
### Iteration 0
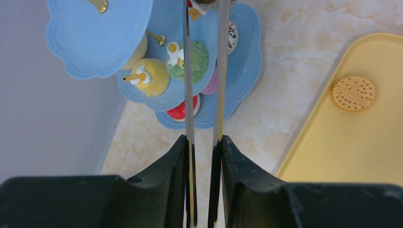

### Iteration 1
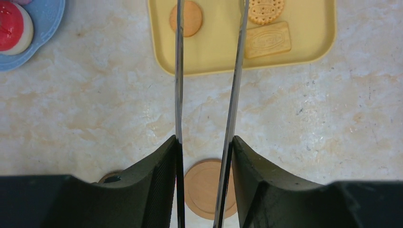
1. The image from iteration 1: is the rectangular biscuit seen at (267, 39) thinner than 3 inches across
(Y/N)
Y
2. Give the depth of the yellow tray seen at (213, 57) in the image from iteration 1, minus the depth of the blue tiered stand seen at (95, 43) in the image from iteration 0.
2.1 inches
